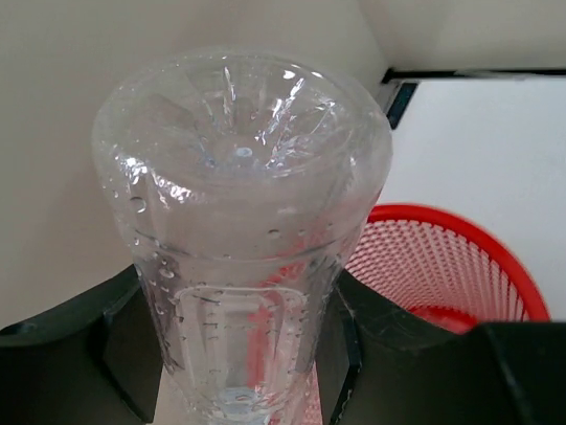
Give an estimate of the distance between pixel [41, 287] and pixel [57, 344]. Use cm. Just the number. -> 39.2
Give an estimate of the distance between pixel [16, 250] and pixel [102, 317]. Use cm. Just the number. -> 35.8
Give an estimate of the distance between pixel [482, 168] and pixel [476, 293]. Use cm. Just the number. -> 27.3
